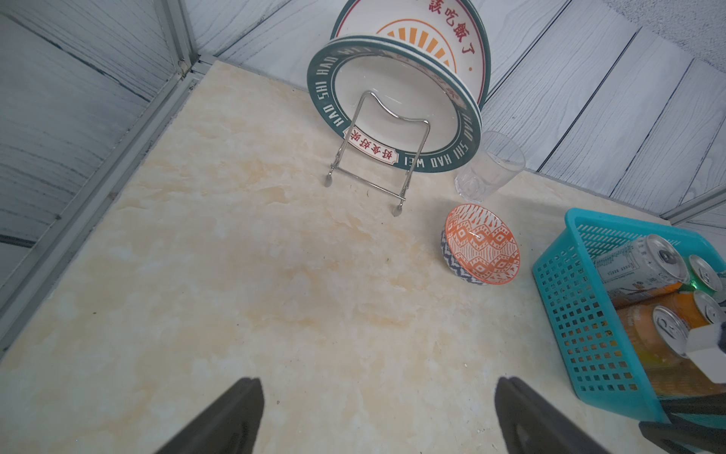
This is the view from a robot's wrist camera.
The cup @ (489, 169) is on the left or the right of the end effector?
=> right
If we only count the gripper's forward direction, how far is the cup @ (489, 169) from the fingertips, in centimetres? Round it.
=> approximately 33 centimetres
